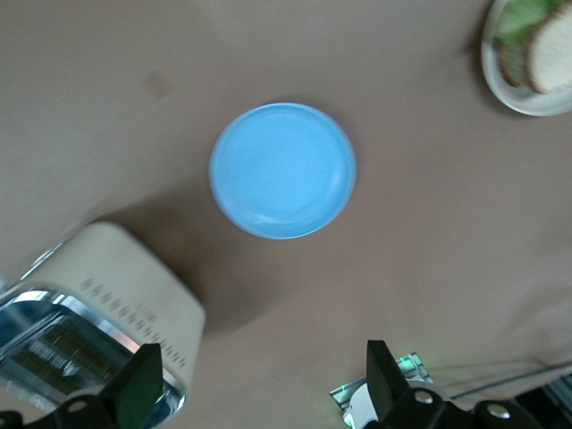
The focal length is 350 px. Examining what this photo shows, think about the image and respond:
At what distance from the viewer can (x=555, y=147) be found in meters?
0.524

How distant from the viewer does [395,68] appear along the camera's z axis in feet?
1.511

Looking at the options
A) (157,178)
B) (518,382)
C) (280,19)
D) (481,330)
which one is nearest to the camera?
(280,19)

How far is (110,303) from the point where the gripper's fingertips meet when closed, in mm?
314

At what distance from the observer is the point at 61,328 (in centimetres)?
38.0

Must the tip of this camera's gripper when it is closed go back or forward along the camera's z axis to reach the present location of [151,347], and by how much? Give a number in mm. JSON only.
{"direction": "back", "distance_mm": 22}

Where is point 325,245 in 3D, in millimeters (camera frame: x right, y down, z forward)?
(60, 44, 565)

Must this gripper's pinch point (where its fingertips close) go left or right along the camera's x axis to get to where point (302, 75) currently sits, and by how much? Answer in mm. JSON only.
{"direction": "right", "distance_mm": 28}

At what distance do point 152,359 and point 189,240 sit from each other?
41.7 cm

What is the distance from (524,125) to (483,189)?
0.346 feet

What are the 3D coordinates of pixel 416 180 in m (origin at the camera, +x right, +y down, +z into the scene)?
(0.196, -0.057, 0.530)

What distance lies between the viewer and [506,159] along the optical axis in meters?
0.526

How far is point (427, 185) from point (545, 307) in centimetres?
37.6

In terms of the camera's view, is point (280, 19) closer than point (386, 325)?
Yes

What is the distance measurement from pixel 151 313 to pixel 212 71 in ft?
1.067

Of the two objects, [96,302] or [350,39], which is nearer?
[96,302]

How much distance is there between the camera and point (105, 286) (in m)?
0.411

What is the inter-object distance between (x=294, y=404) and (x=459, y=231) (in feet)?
1.569

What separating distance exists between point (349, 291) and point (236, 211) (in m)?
0.249

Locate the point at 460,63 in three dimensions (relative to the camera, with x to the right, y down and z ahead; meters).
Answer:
(0.233, -0.209, 0.465)

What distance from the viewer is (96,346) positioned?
0.395 m

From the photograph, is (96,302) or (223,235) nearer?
(96,302)

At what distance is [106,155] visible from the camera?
1.572 ft

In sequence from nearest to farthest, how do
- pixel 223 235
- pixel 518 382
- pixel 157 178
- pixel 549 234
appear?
pixel 157 178 → pixel 223 235 → pixel 549 234 → pixel 518 382

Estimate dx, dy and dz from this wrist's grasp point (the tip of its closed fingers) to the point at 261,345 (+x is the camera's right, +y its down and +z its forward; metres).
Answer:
(-0.041, 0.174, 0.478)

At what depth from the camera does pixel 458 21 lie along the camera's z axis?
1.458 feet

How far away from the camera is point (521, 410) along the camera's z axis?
0.097m
